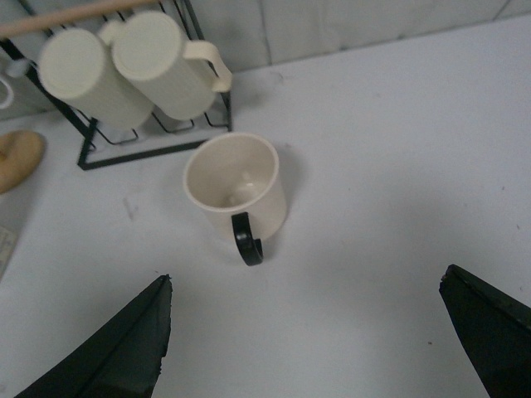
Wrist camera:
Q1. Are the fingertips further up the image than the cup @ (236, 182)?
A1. No

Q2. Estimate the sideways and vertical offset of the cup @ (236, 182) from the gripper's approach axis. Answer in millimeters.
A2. Left 46 mm, down 111 mm

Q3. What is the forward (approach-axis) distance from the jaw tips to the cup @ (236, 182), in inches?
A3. 11.3 in

